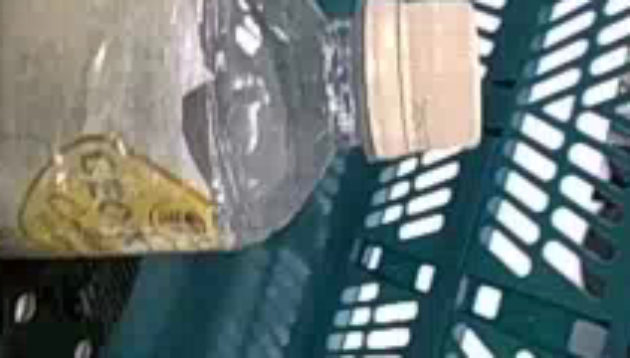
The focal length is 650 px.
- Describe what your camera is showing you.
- A clear plastic bottle with a pale cap and a label with a yellow patch lies sideways in front of a dark teal plastic basket full of slotted holes.
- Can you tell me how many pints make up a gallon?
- Eight pints
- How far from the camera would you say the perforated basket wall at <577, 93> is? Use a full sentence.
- Looking through the camera, the perforated basket wall at <577, 93> is about 0.26 m away.
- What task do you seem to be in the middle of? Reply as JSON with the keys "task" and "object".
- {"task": "moving an item into or out of a basket", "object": "bottle"}
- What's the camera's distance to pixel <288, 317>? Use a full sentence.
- Relative to the camera, pixel <288, 317> sits at a depth of 0.38 m.
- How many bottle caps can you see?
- Just one
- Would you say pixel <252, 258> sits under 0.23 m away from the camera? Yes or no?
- no
